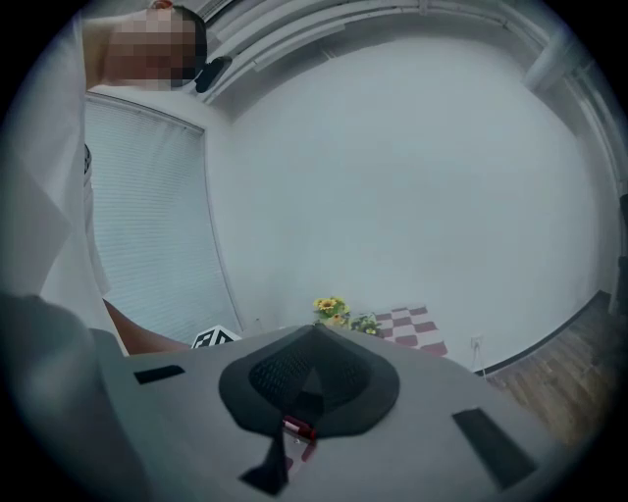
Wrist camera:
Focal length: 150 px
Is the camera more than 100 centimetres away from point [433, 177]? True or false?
False
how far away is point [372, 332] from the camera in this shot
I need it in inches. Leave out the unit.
16.5
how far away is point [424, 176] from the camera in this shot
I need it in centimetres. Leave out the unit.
60.3
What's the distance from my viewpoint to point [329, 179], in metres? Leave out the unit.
0.780
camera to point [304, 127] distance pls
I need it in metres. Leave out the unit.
0.793
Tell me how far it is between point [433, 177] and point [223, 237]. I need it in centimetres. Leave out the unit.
123.2
